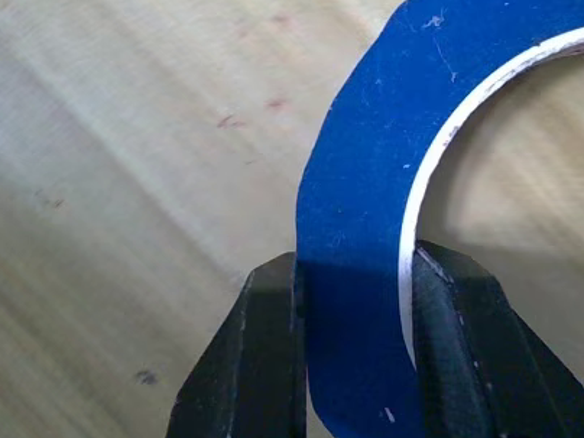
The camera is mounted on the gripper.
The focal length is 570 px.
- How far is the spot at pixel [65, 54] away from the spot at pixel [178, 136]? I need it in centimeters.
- Just about 2.8 cm.
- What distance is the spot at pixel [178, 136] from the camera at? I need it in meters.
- 0.113 m or so.
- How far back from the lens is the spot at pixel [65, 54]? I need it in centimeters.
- About 11.4 cm from the camera.
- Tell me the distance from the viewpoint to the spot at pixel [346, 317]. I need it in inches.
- Around 3.7 in.
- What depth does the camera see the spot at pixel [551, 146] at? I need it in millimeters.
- It's roughly 108 mm from the lens.
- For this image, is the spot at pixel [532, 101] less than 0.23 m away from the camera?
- yes
